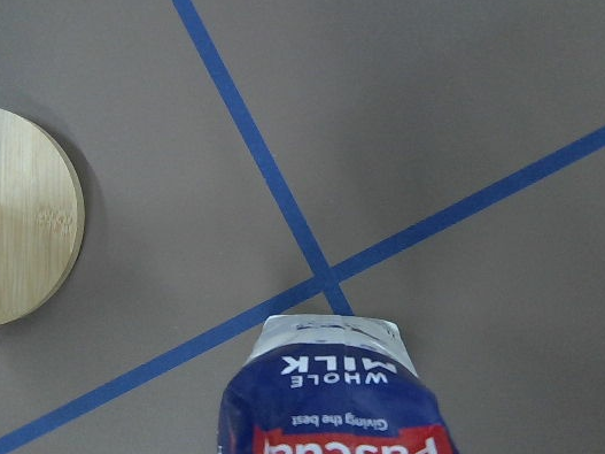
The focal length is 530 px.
is the milk at (341, 430) further away than 9 inches from cam
Reply YES or NO.
=> NO.
